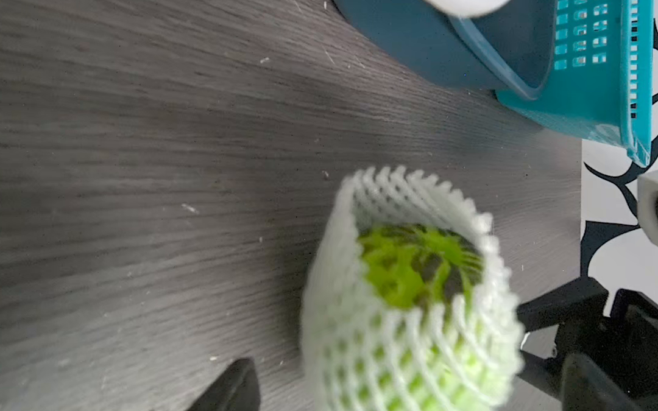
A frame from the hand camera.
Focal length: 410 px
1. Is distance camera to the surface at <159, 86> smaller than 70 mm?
Nope.
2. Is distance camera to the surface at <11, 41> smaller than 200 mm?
Yep.
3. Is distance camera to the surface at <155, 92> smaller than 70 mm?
Nope.
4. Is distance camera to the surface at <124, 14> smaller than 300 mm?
Yep.
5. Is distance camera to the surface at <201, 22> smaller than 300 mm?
Yep.
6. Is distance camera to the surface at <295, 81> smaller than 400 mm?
Yep.
